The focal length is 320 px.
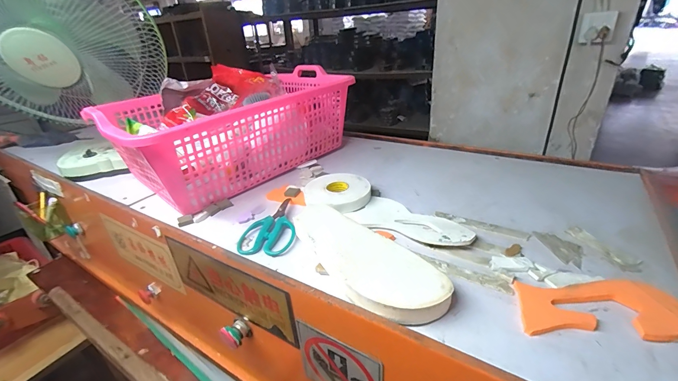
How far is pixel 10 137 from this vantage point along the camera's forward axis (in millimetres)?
1052

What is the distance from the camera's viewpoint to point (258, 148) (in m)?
0.64

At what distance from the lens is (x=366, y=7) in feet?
6.71

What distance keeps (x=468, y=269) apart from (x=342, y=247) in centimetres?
16.4

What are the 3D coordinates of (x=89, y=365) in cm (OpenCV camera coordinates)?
(-117.7, 82.7, 151.1)

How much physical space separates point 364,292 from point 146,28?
0.73 metres

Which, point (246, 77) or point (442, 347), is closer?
point (442, 347)

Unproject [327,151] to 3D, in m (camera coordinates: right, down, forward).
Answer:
(-0.029, -0.096, 0.790)

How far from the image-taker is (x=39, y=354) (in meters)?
1.02

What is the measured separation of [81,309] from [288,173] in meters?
0.72

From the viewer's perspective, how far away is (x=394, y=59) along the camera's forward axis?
2.10 metres

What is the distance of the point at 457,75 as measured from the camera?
52.35 inches

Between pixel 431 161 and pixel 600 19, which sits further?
pixel 600 19

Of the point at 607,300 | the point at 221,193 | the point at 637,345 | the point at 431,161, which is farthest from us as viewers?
the point at 431,161

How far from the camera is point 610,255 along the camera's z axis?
1.345ft

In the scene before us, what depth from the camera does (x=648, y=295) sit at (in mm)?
342

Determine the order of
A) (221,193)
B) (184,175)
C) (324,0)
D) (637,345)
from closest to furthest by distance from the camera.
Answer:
1. (637,345)
2. (184,175)
3. (221,193)
4. (324,0)

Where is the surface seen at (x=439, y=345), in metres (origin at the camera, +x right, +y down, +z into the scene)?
(0.098, 0.152, 0.313)

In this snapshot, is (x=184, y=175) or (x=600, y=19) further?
(x=600, y=19)

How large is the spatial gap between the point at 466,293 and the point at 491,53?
115.6 centimetres

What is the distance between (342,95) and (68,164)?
26.20 inches

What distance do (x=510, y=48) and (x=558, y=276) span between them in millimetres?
1084

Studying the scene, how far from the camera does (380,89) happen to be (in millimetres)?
2655
